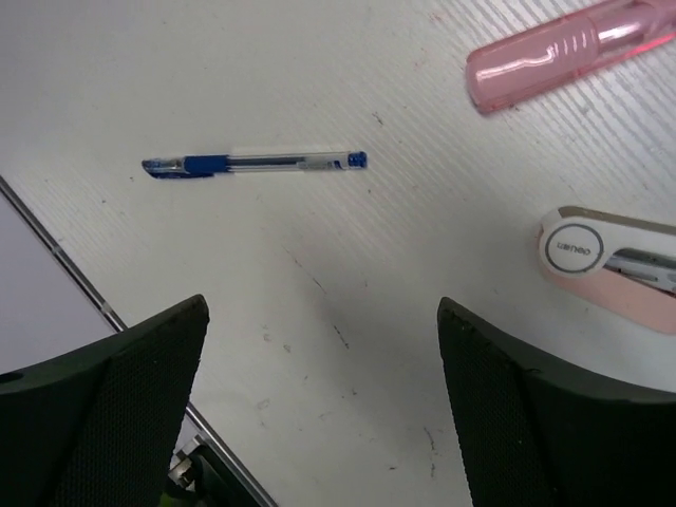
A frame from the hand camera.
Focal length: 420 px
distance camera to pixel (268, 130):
23.3 centimetres
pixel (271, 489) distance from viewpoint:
31.0 centimetres
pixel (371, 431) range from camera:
26.1 centimetres
